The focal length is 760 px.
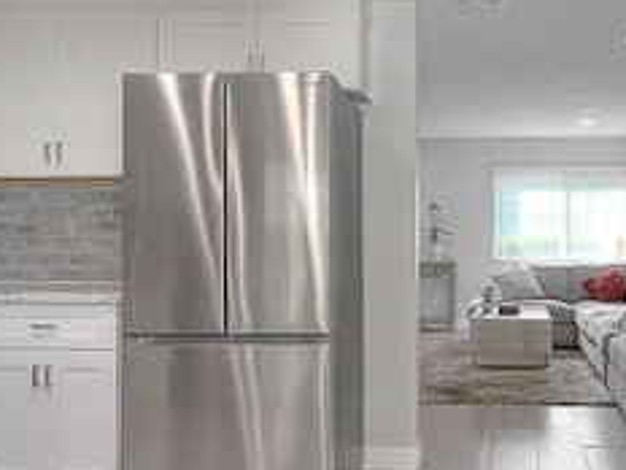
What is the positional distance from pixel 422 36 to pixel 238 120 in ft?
7.02

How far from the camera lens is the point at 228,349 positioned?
3159 mm

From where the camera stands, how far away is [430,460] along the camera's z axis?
3.85 m

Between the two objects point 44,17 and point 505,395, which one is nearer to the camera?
point 44,17

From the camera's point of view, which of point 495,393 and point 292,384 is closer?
point 292,384

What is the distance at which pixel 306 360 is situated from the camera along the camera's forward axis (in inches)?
122

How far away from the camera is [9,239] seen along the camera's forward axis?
410cm

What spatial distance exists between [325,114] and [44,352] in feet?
5.04

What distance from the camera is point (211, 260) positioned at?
3.18 metres

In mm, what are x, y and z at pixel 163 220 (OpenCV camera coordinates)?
(-568, -60, 3232)

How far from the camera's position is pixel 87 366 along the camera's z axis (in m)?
3.41

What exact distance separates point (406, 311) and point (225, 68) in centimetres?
141

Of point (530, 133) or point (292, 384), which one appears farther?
point (530, 133)

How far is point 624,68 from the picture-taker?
18.1ft

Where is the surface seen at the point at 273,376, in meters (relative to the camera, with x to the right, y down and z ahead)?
(-0.13, 0.56, 3.11)

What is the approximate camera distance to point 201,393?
3.17 metres

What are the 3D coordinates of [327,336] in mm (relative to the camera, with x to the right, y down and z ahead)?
(80, 403, 3089)

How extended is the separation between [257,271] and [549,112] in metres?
5.20

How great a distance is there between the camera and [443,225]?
31.4 ft

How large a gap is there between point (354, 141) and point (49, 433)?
179 centimetres

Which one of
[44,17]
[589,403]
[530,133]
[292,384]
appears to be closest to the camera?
[292,384]

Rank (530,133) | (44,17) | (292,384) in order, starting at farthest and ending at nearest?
(530,133) → (44,17) → (292,384)

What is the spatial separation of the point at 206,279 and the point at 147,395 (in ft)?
1.70
